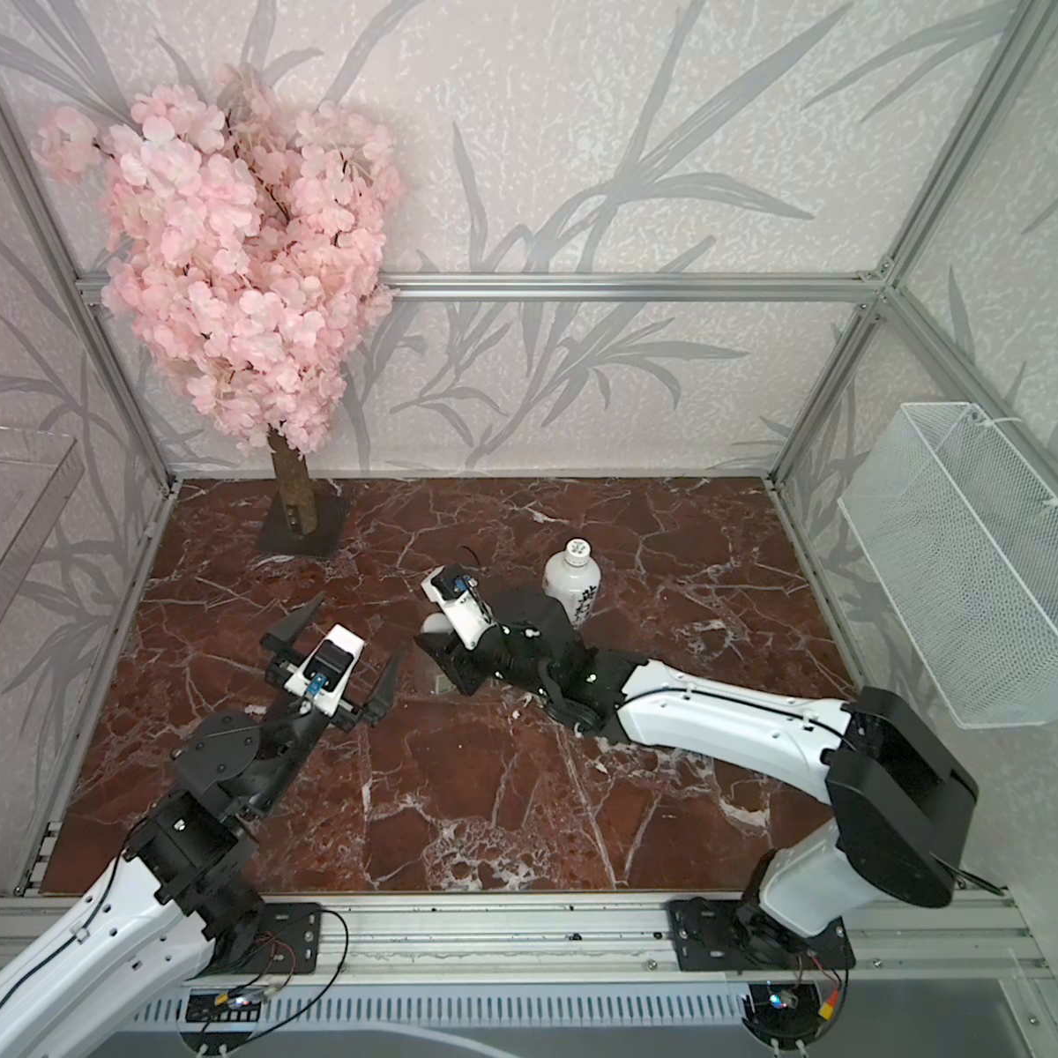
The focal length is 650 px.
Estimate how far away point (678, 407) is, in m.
1.17
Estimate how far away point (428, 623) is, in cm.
79.3
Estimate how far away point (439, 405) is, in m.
1.15
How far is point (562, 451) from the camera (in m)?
1.24
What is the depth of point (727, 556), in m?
1.11
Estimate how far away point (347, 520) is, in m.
1.17
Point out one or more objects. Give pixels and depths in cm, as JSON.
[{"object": "dark metal tree base plate", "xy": [277, 536], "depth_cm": 113.6}, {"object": "pink blossom artificial tree", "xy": [269, 308], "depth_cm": 65.0}]
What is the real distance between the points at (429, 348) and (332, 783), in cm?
68.0
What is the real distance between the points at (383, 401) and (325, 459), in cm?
18.5
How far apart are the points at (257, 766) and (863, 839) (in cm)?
44.5
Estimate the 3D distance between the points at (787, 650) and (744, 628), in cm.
6.7
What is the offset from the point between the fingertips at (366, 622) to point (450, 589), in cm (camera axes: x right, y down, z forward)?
8.8, -3.3, 0.9
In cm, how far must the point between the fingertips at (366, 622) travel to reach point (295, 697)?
11.1
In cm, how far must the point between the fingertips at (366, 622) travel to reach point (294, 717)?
12.7
